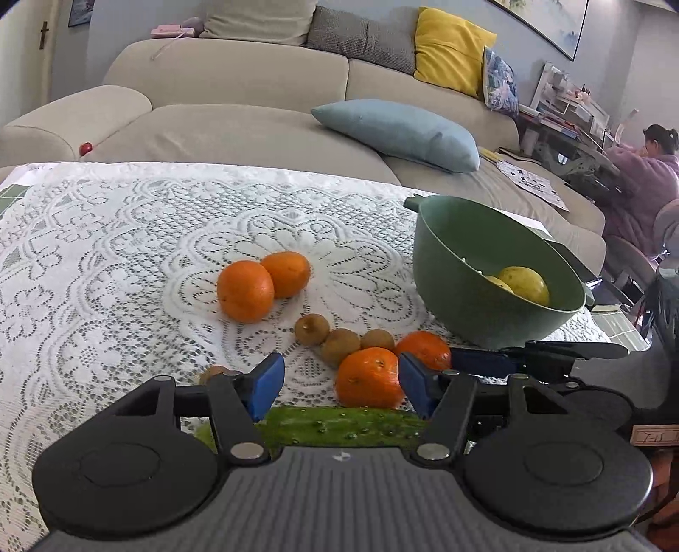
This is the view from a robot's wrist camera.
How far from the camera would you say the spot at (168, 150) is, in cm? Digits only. 50.2
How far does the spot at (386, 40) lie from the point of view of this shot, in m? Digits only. 1.049
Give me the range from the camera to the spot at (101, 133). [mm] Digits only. 548
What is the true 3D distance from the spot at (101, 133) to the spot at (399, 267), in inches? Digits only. 30.4
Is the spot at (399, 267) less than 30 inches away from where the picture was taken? Yep
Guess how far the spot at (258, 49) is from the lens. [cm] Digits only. 93.4
